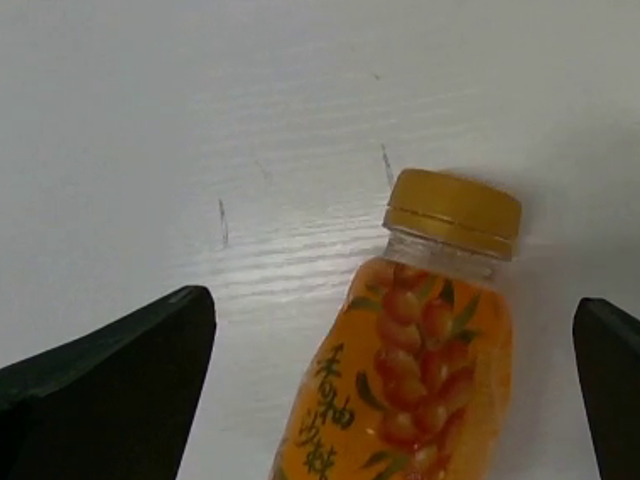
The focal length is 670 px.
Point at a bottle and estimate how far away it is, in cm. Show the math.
Location: (380, 460)
Opposite edges: (316, 356), (503, 416)
Size in pixels = √((503 − 316)² + (416 − 356)²) = 196 px
Real size ≈ 5.4 cm
Depth = focal length × real size / size in pixels = 670 × 5.4 / 196 = 18.5 cm
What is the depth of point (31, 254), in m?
0.257
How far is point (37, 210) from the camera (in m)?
0.256
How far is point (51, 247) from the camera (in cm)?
25.5
